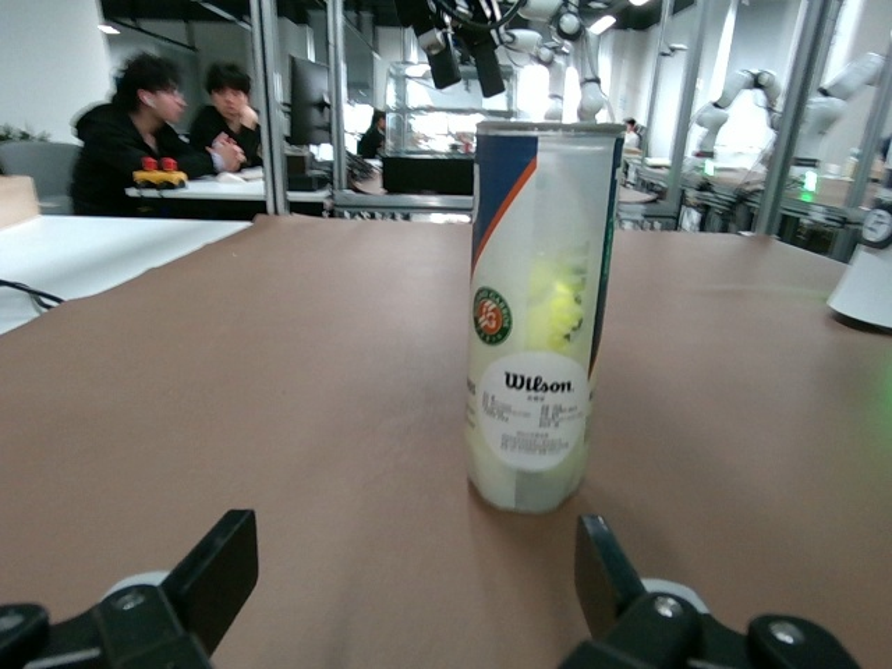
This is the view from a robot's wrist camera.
- Is the yellow ball at <558, 305> right of the gripper or left of it?
- Right.
- up or down, end-effector frame, gripper line to the yellow ball at <558, 305>, how far
- 7.0 centimetres up.
- Could you estimate how far the yellow ball at <558, 305> is from the camera?
- 26.6 centimetres.
